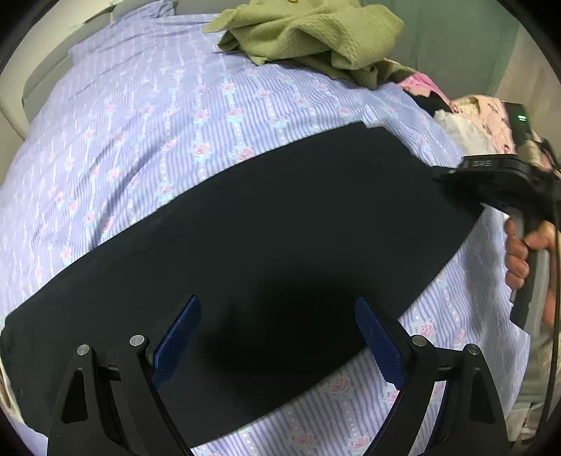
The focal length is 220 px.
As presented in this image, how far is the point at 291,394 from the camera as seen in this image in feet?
0.506

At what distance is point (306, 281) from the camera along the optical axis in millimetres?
186

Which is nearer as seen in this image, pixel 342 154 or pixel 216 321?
pixel 216 321

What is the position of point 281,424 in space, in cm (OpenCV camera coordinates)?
(0.4, 17.3, 14.6)

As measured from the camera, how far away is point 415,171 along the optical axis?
0.227m

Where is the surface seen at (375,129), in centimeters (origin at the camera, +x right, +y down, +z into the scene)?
(13.9, -15.5, 25.2)

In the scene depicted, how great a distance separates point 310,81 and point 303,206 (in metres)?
0.255

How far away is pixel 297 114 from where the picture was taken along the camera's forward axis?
255mm

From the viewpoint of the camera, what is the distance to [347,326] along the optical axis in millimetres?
172

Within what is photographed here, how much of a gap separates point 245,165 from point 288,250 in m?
0.107

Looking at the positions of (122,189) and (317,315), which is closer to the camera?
(317,315)

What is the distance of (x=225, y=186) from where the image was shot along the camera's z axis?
0.218 m

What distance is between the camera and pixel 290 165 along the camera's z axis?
22.5 centimetres

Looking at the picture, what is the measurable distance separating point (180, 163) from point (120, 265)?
141 millimetres

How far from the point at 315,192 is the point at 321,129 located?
0.101 meters

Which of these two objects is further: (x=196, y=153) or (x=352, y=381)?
(x=196, y=153)

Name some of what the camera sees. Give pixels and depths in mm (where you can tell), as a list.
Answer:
- lilac flowered bedsheet (147, 116): 276 mm
- crumpled green towel (311, 31)

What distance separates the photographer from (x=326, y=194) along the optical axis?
214mm
